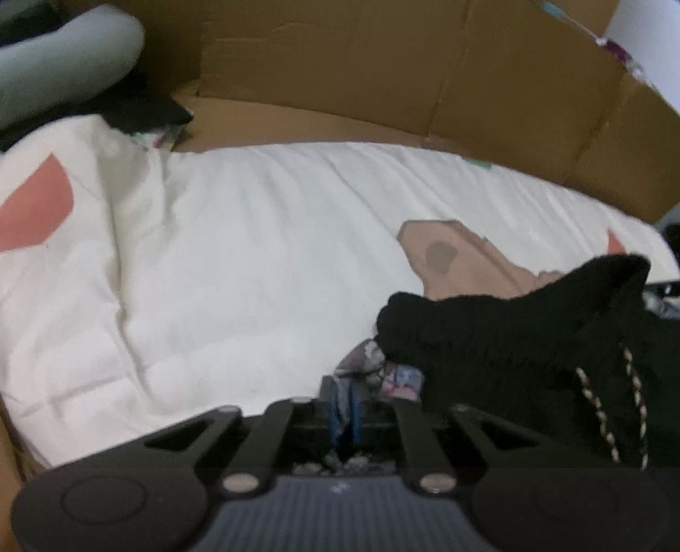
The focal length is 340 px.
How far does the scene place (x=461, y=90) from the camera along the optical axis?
0.330m

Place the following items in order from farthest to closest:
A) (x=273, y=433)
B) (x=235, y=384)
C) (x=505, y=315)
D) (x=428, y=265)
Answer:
(x=428, y=265) → (x=505, y=315) → (x=235, y=384) → (x=273, y=433)

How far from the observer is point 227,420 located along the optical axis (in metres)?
0.081

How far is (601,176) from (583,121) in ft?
0.312

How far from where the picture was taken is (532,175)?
388 mm

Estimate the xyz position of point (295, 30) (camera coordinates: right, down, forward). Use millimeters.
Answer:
(-50, -282, 300)

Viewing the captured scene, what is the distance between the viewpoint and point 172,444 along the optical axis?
0.230 ft

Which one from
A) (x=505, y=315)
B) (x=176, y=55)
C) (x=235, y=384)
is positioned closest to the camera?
(x=235, y=384)

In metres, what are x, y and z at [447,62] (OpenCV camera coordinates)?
(0.121, -0.246, 0.307)

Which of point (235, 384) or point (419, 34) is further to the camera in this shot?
point (419, 34)

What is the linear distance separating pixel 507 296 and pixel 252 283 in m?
0.177

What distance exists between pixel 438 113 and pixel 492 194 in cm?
13.5

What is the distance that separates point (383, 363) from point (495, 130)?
349 millimetres

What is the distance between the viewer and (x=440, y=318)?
172 mm

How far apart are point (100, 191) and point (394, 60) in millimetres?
323

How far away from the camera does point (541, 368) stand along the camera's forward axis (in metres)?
0.166

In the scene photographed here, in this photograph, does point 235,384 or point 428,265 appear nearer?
point 235,384

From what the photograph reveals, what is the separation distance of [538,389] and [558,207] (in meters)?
0.264

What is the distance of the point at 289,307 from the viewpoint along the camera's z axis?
0.185 m

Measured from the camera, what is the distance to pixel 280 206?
0.750ft

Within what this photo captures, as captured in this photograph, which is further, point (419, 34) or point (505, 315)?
point (419, 34)

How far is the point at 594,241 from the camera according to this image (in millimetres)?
307

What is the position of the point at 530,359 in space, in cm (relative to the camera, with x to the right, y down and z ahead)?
(11.2, 4.7, 16.8)
